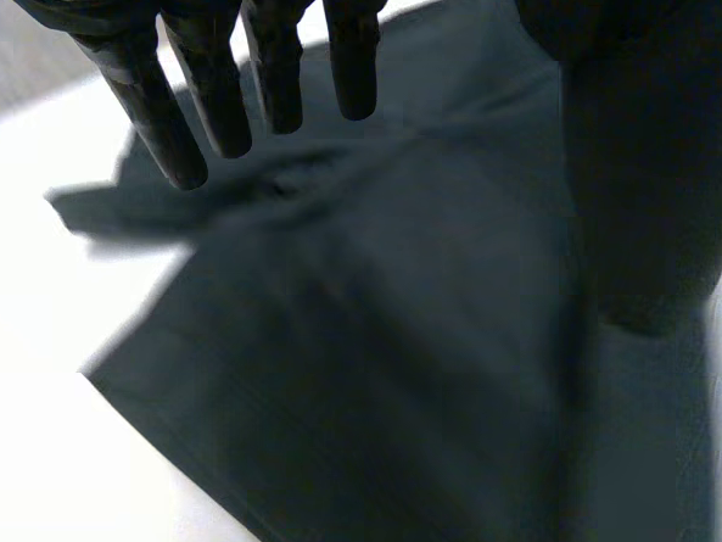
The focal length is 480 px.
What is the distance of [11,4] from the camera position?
1.999 ft

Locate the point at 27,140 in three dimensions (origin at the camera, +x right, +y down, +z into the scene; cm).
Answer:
(-38.9, -15.2, 55.9)

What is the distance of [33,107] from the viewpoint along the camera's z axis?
0.650 metres

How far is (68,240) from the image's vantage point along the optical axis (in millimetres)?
370

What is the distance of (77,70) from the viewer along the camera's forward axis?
675 millimetres

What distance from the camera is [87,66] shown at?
0.678 meters

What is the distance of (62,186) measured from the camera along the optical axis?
445 mm

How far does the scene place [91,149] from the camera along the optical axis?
1.614 ft

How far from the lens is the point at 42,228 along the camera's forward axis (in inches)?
15.61

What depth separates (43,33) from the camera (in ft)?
2.089
